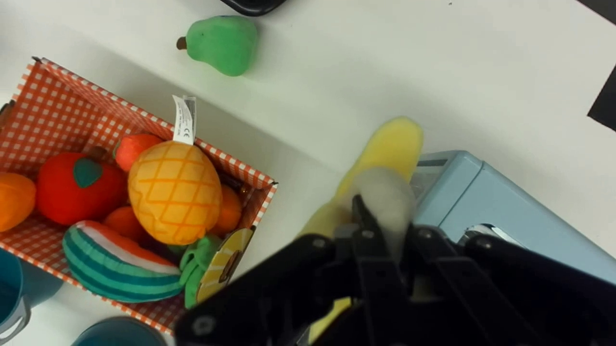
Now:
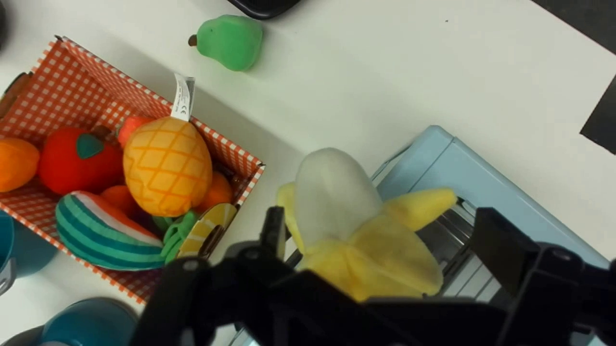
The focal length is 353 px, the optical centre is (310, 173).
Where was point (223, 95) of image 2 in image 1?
[220, 101]
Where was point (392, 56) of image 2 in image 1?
[395, 47]
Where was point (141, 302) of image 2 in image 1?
[166, 331]
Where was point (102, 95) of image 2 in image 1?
[90, 111]
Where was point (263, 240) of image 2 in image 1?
on the gripper
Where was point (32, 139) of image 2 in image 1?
[24, 169]
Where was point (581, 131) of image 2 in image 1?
[588, 114]
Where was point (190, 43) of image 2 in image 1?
[179, 46]
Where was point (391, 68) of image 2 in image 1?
[394, 60]
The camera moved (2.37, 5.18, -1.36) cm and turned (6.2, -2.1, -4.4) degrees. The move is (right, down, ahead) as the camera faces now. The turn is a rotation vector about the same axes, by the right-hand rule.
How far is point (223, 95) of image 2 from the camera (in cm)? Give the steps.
In image 1: (220, 101)
Lens distortion: small
Without the rotation = (220, 101) rotated by (-6.2, 2.1, 4.4) degrees = (239, 134)
Parallax in y = 134 - 95 = 39 px
Pixels from centre = 134 - 173 = -39 px
Depth = (focal length · move down - pixels from centre · move ahead) / parallax = (353 · 5.18 - (-39) · (-1.36)) / 39 = (1828.54 - 53.04) / 39 = 1775.5 / 39 = 45.5 cm
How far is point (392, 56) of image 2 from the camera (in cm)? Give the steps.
In image 1: (395, 47)
Lens distortion: small
Without the rotation = (395, 47) rotated by (-6.2, 2.1, 4.4) degrees = (414, 95)
Parallax in y = 95 - 56 = 39 px
Pixels from centre = 95 - 173 = -78 px
Depth = (focal length · move down - pixels from centre · move ahead) / parallax = (353 · 5.18 - (-78) · (-1.36)) / 39 = (1828.54 - 106.08) / 39 = 1722.46 / 39 = 44.2 cm
